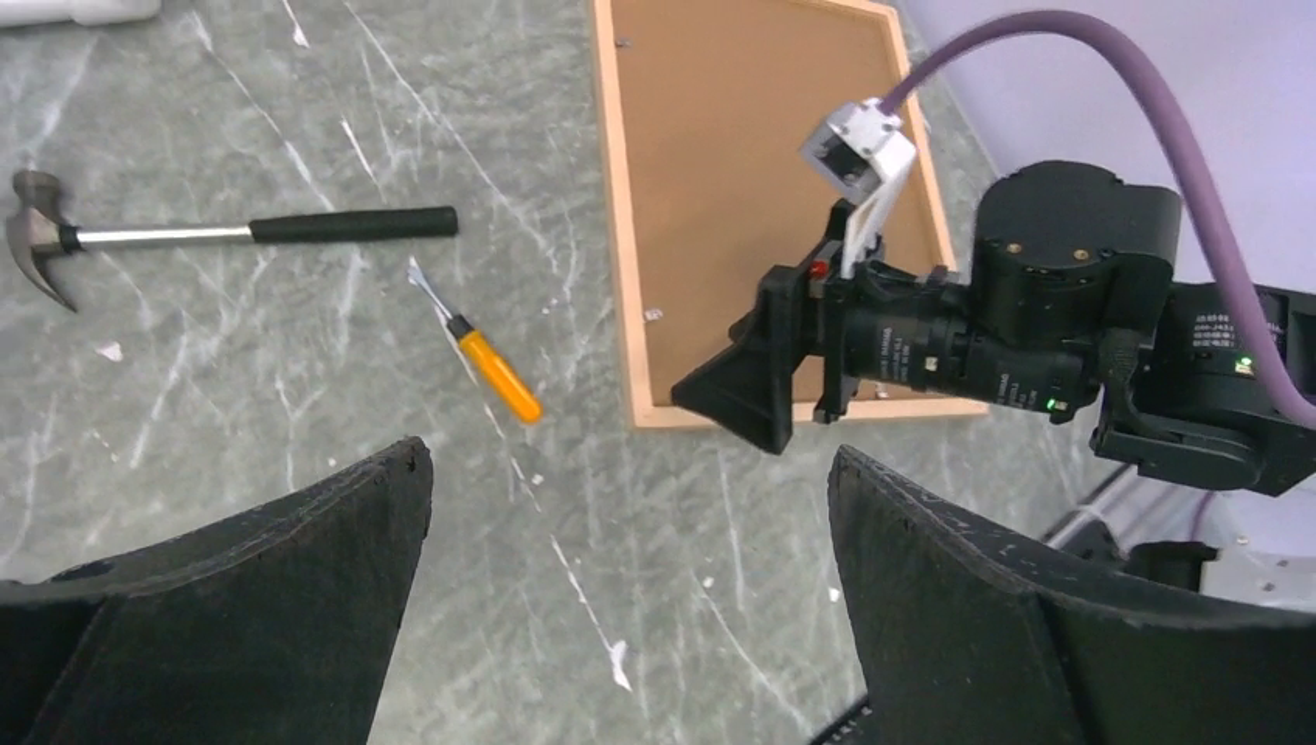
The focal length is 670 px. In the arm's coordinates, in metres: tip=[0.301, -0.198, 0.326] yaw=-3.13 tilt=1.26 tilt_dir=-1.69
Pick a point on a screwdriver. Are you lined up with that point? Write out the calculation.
Screwdriver: pixel (500, 376)
Where the gripper would land if lowered straight down: (469, 558)
Error right in the image ≈ 0.006 m
Error up in the image ≈ 0.117 m
Image right, in the arm's axes = (cos(yaw), sin(yaw)) = (cos(-3.13), sin(-3.13)) = (-1.000, -0.012)
Image up, in the arm's axes = (-sin(yaw), cos(yaw)) = (0.012, -1.000)
Move = error right × image right + error up × image up = 0.006 × (-1.000, -0.012) + 0.117 × (0.012, -1.000) = (-0.005, -0.117) m
Goal = tip + move = (0.301, -0.198) + (-0.005, -0.117) = (0.296, -0.315) m
Distance to move = √((-0.005)² + (-0.117)²) = 0.117 m
Lined up (within 0.02 m)? 0.117 ≥ 0.02, so no
